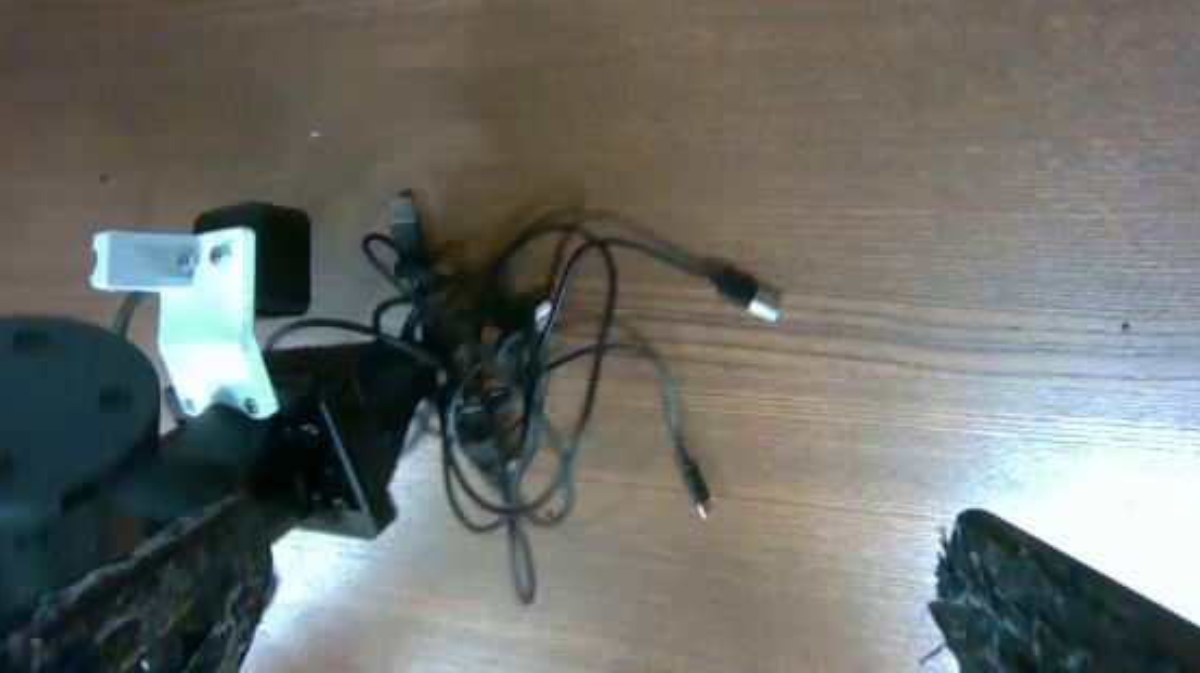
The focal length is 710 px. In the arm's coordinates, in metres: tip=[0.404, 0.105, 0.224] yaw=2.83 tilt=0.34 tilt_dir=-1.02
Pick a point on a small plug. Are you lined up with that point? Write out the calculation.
Small plug: at (741, 291)
Where the gripper would land: (749, 257)
Gap right in the image: about -0.003 m
Gap up in the image: about -0.016 m
Image right, in the arm's axes = (cos(yaw), sin(yaw)) = (cos(2.83), sin(2.83)) = (-0.952, 0.307)
Image up, in the arm's axes = (-sin(yaw), cos(yaw)) = (-0.307, -0.952)
Move = gap right * image right + gap up * image up = -0.003 * (-0.952, 0.307) + (-0.016) * (-0.307, -0.952) = (0.008, 0.014) m
Goal = tip + move = (0.404, 0.105) + (0.008, 0.014) = (0.412, 0.119) m
Distance to move = sqrt(0.008^2 + 0.014^2) = 0.016 m
Lined up (within 0.02 m)? 0.016 < 0.02, so yes
